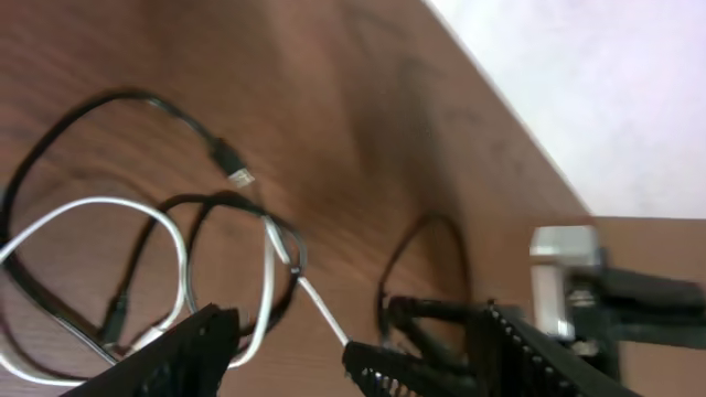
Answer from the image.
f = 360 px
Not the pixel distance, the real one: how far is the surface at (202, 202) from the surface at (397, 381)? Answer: 18.4 cm
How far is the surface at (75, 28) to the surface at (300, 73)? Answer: 16.0 cm
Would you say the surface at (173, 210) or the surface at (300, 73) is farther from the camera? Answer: the surface at (300, 73)
